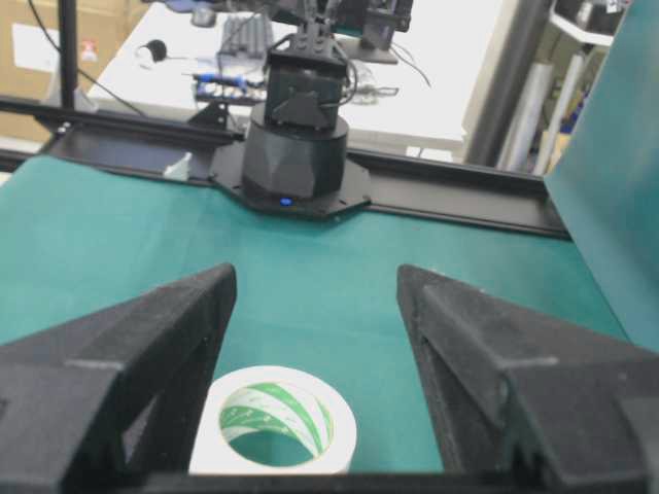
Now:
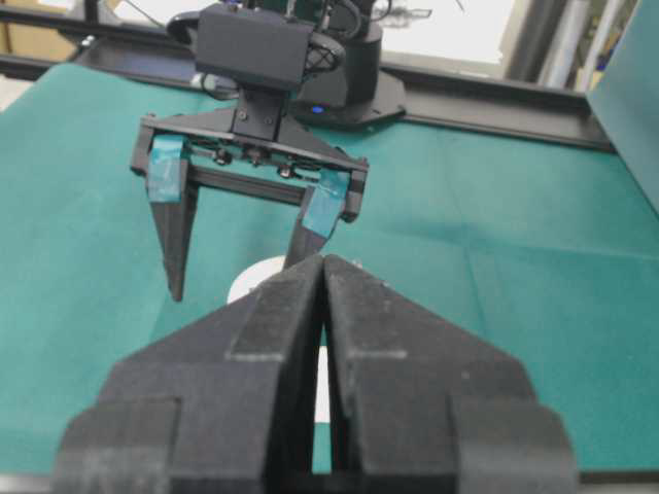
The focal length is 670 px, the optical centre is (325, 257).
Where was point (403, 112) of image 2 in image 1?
[368, 202]
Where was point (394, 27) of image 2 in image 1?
[363, 104]
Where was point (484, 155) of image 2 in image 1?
[446, 245]
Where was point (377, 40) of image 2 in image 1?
[343, 135]
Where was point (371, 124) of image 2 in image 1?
[338, 214]
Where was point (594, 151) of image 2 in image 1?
[551, 239]
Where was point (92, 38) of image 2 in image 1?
[67, 125]
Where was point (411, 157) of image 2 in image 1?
[375, 249]
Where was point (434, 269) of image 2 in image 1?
[395, 368]
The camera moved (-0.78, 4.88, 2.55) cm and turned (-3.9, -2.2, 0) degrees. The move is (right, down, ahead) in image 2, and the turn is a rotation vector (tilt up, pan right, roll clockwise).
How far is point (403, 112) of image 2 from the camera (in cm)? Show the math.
Match in image 1: (368, 202)
Lens distortion: small
Corrected for the turn = (368, 202) rotated by (3.9, 2.2, 0) degrees = (394, 155)
Shift in y = 155 - 112 = 43 px
Pixels from centre = 155 - 257 = -102 px
Depth = (focal length * move down - pixels from centre * move ahead) / shift = (670 * 4.88 - (-102) * 2.55) / 43 = (3269.6 - (-260.1)) / 43 = 3529.7 / 43 = 82.1 cm
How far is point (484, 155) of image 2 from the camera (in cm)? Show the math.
Match in image 1: (446, 245)
Lens distortion: small
Corrected for the turn = (446, 245) rotated by (3.9, 2.2, 0) degrees = (473, 199)
Shift in y = 199 - 155 = 44 px
Pixels from centre = 199 - 257 = -58 px
Depth = (focal length * move down - pixels from centre * move ahead) / shift = (670 * 4.88 - (-58) * 2.55) / 44 = (3269.6 - (-147.9)) / 44 = 3417.5 / 44 = 77.7 cm
